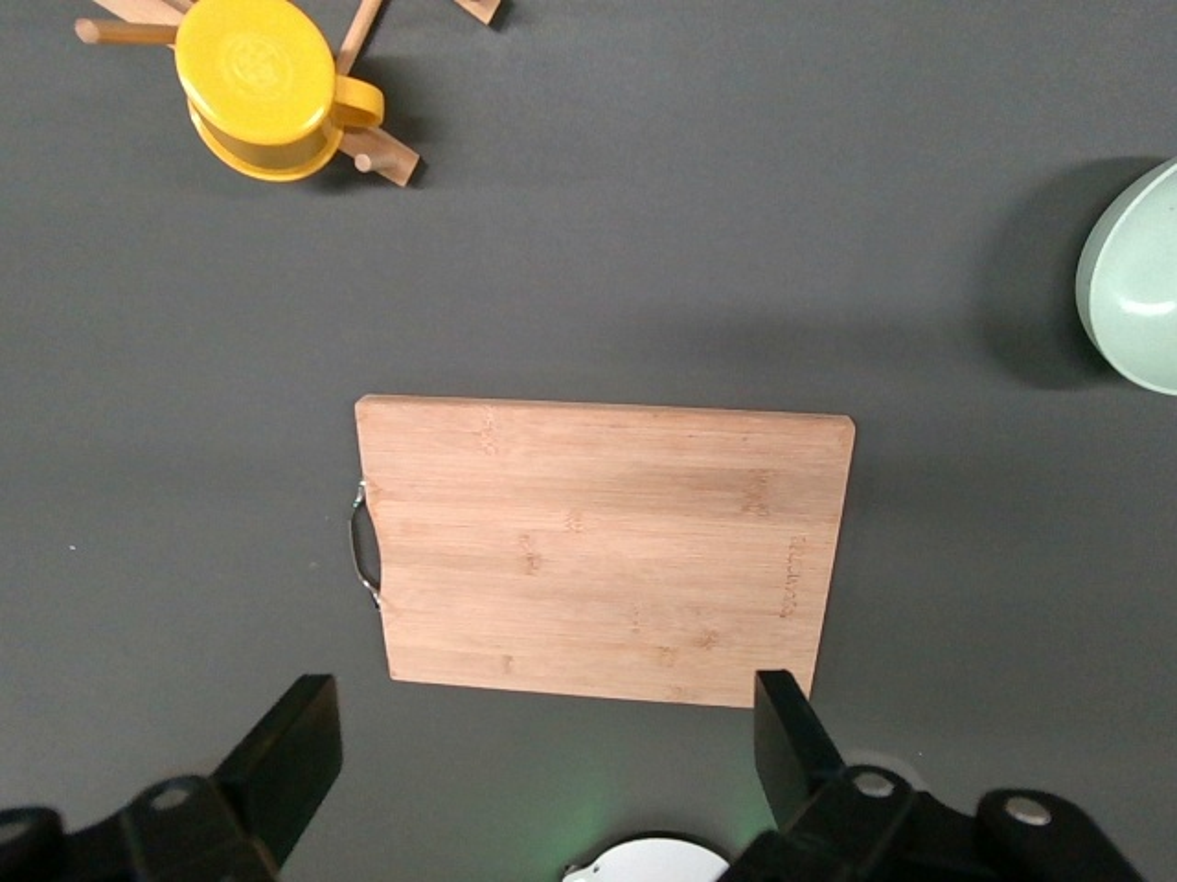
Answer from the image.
Input: Does the wooden cutting board fit in 20 centimetres of space side to side? (yes/no)
Output: no
